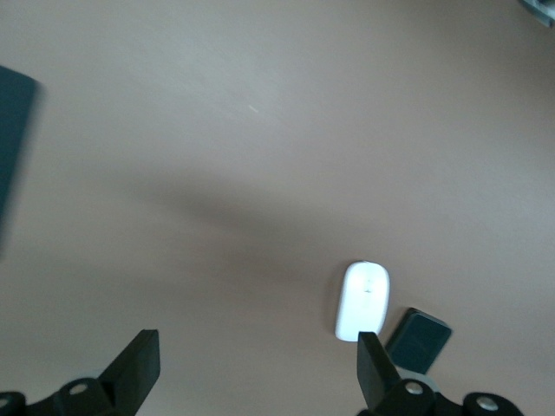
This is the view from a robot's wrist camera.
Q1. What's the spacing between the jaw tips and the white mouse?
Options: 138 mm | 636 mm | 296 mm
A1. 296 mm

